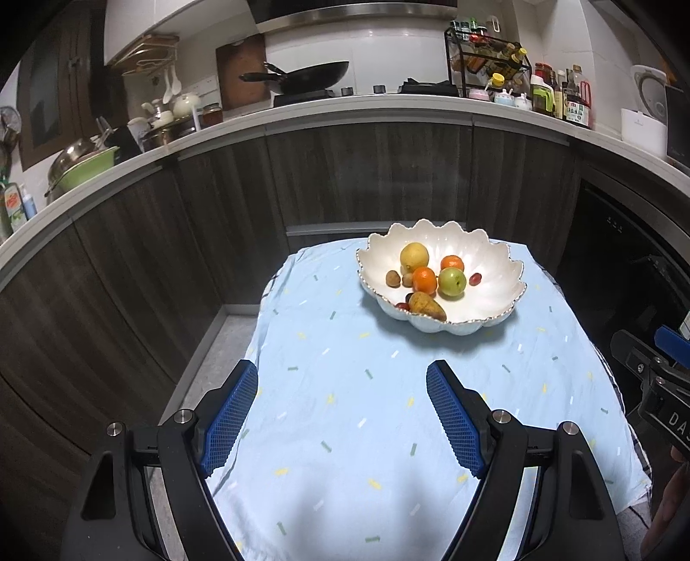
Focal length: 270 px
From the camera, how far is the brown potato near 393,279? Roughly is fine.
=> 0.44 metres
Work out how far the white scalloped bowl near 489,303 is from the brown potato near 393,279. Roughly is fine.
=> 0.17 metres
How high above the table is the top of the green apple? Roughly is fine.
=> 0.05 metres
